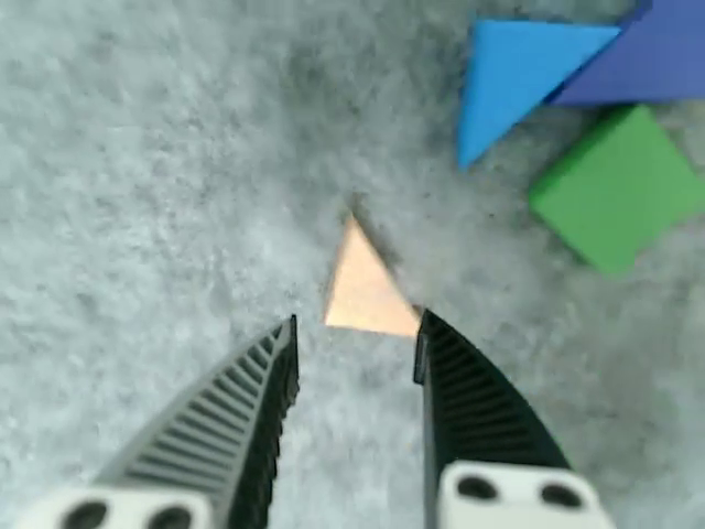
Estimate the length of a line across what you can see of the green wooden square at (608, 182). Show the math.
Real size ~ 3.6 cm
Edges: (577, 141), (653, 240)
Size in the image = sqrt((653 - 577)**2 + (240 - 141)**2) = 125 px
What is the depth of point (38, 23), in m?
0.110
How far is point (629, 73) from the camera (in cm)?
12.1
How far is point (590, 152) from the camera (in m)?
0.126
